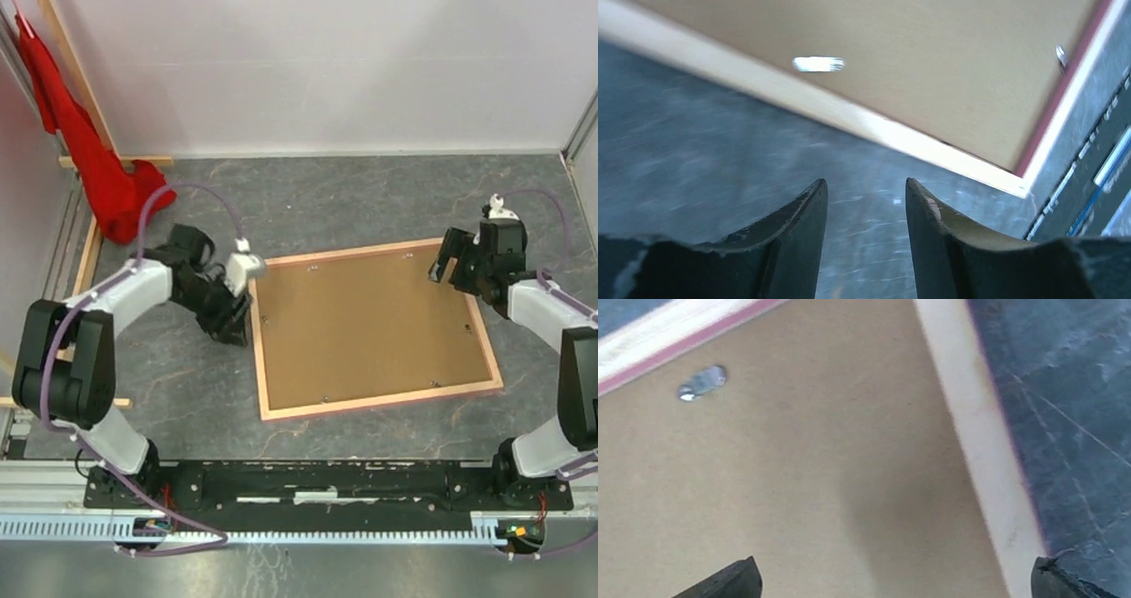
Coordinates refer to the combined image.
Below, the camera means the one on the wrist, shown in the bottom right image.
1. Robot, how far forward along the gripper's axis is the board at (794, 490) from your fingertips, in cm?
5
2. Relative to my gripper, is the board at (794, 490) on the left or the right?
left
